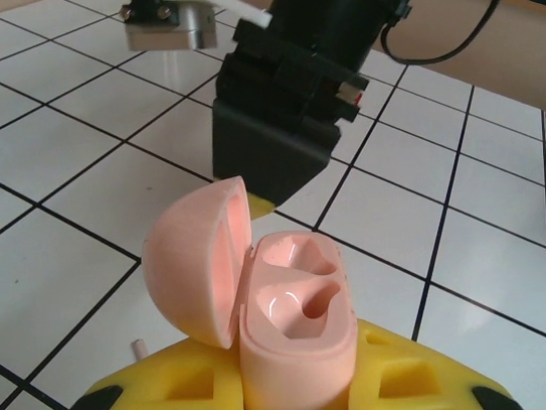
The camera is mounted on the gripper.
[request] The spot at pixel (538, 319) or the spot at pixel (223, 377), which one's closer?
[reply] the spot at pixel (223, 377)
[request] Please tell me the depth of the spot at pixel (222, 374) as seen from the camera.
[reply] 0.068 metres
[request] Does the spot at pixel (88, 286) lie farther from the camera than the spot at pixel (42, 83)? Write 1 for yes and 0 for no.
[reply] 0
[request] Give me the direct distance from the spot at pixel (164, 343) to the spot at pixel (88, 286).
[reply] 0.068 metres
